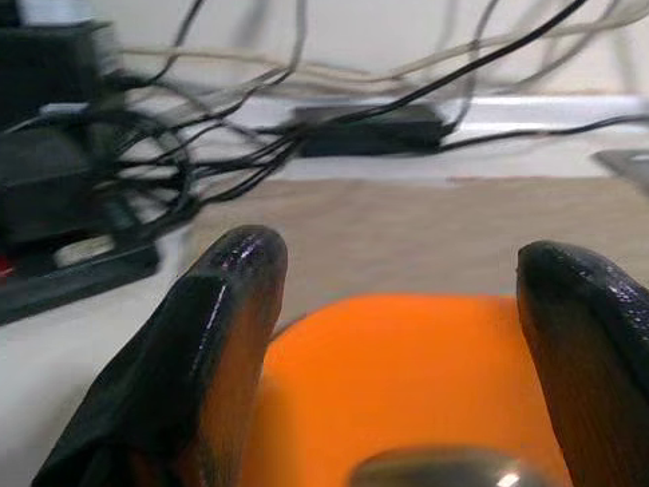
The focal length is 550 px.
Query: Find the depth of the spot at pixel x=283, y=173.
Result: 0.433m
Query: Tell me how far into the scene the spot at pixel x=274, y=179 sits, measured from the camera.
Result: 0.414m
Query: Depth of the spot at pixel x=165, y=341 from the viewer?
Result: 0.068m
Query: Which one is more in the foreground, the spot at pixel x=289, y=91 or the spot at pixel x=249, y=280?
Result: the spot at pixel x=249, y=280
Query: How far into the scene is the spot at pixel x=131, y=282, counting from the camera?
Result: 0.298m
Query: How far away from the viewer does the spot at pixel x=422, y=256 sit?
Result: 0.314m
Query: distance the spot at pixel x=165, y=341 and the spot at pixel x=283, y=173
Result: 0.372m
